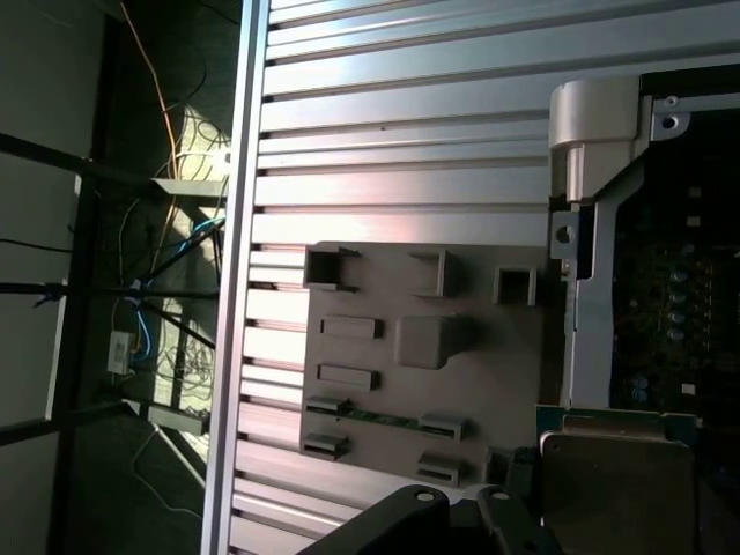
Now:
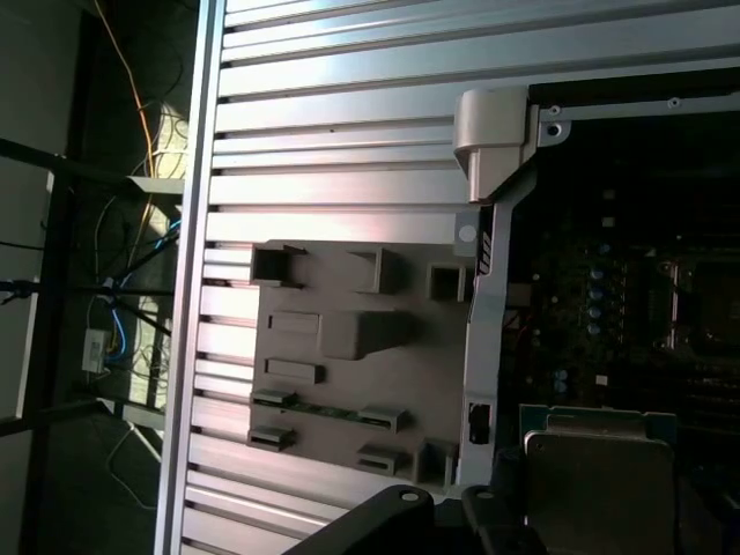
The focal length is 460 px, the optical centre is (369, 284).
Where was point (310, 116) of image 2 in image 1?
[361, 113]
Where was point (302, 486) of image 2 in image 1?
[354, 495]
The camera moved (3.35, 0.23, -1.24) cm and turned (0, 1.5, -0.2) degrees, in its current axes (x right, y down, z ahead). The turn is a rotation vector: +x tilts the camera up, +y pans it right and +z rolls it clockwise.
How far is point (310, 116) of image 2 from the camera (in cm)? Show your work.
Match in image 1: (361, 113)
Lens distortion: small
Corrected for the turn = (361, 113) rotated by (0, -1.5, 0.2) degrees = (350, 113)
Shift in x = 350 − 310 = 40 px
Pixels from centre = 350 − 369 = -19 px
Depth = (focal length × move right − pixels from centre × move ahead) ÷ shift = (460 × 3.35 − (-19) × (-1.24)) ÷ 40 = (1541 − 23.56) ÷ 40 = 1517.44 ÷ 40 = 37.9 cm
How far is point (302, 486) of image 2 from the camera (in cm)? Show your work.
Match in image 1: (354, 495)
Lens distortion: small
Corrected for the turn = (354, 495) rotated by (0, -1.5, 0.2) degrees = (341, 495)
Shift in x = 341 − 302 = 39 px
Pixels from centre = 341 − 369 = -28 px
Depth = (focal length × move right − pixels from centre × move ahead) ÷ shift = (460 × 3.35 − (-28) × (-1.24)) ÷ 39 = (1541 − 34.72) ÷ 39 = 1506.28 ÷ 39 = 38.6 cm
